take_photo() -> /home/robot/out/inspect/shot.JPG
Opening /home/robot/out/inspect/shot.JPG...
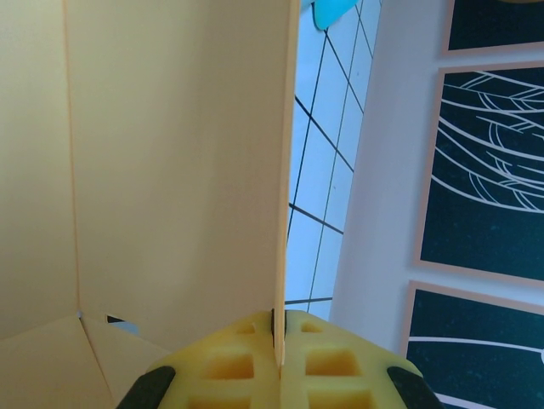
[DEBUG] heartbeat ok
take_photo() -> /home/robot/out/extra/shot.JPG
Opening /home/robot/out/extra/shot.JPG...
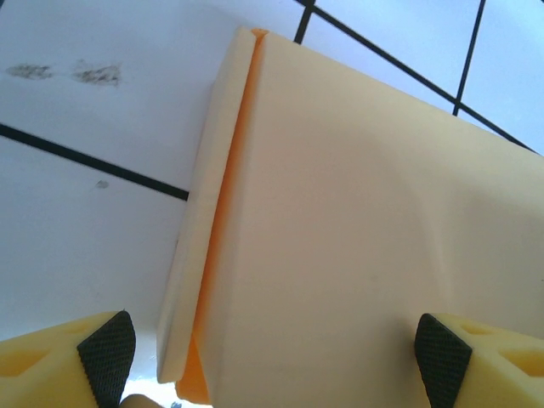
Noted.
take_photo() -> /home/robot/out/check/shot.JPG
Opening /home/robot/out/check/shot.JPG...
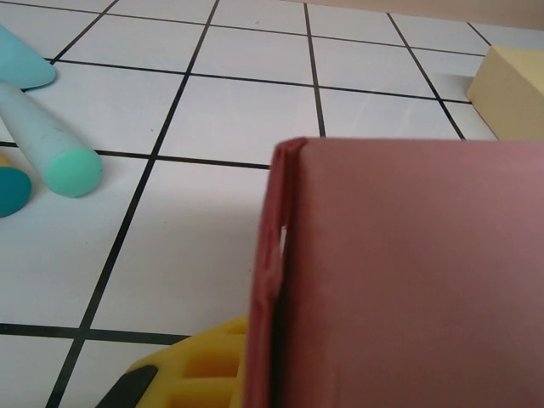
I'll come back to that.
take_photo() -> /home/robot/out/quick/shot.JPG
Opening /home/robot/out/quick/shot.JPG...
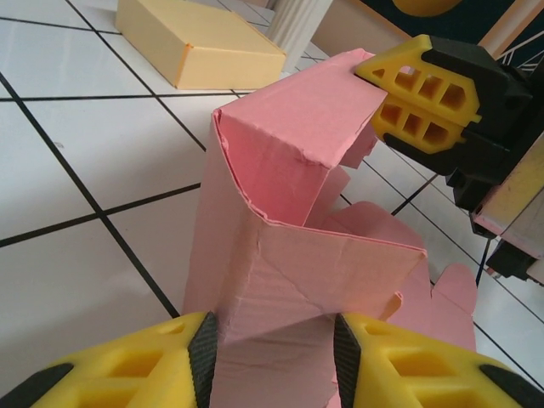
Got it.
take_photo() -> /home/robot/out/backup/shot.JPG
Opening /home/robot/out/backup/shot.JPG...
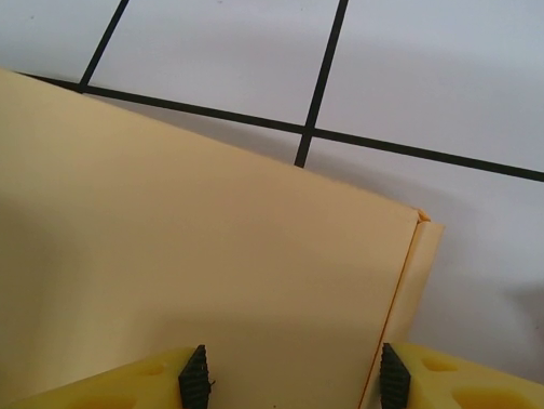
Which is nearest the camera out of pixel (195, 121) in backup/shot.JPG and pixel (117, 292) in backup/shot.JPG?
Closer: pixel (117, 292) in backup/shot.JPG

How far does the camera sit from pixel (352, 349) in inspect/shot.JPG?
Roughly 6.9cm from the viewpoint.

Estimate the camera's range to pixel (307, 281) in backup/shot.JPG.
The depth is 10.2cm.

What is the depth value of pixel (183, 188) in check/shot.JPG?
Somewhere near 17.5cm.

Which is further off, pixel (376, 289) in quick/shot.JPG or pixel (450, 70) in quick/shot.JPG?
That's pixel (450, 70) in quick/shot.JPG.

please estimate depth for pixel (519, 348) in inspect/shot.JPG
Approximately 43.1cm.

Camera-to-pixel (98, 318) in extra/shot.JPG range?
About 8.3cm.

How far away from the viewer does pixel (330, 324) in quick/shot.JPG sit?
About 9.1cm.

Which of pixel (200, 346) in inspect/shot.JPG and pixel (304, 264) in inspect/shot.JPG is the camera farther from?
That's pixel (304, 264) in inspect/shot.JPG.

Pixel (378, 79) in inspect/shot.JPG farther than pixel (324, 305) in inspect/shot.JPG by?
Around 9.6cm, I think.

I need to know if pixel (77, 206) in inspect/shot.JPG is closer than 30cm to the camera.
yes

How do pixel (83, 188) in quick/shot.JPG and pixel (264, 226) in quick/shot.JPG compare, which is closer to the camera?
Pixel (264, 226) in quick/shot.JPG is in front.

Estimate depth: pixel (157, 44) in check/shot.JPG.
I'd estimate 28.5cm.

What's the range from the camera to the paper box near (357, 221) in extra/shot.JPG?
About 10.5cm.

